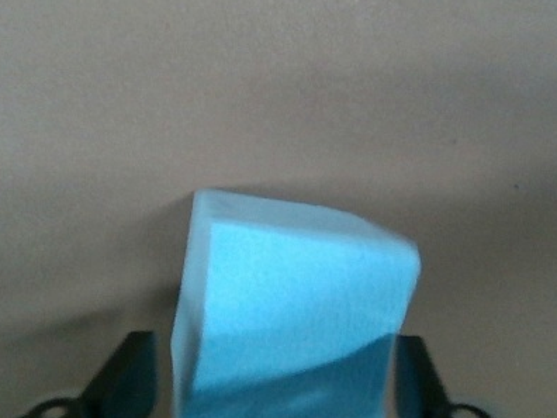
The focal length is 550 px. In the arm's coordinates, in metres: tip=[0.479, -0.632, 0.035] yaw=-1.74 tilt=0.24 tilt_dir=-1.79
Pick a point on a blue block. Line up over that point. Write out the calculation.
Blue block: pixel (290, 325)
Going straight down, the gripper lands at: (275, 378)
Offset right in the image ≈ 0.001 m
Offset up in the image ≈ 0.022 m
Image right, in the arm's axes = (cos(yaw), sin(yaw)) = (cos(-1.74), sin(-1.74)) = (-0.168, -0.986)
Image up, in the arm's axes = (-sin(yaw), cos(yaw)) = (0.986, -0.168)
Move = offset right × image right + offset up × image up = 0.001 × (-0.168, -0.986) + 0.022 × (0.986, -0.168) = (0.022, -0.005) m
Goal = tip + move = (0.479, -0.632) + (0.022, -0.005) = (0.501, -0.637) m
Distance to move = √(0.022² + (-0.005)²) = 0.023 m
Already lined up (within 0.02 m)? 0.023 ≥ 0.02, so no
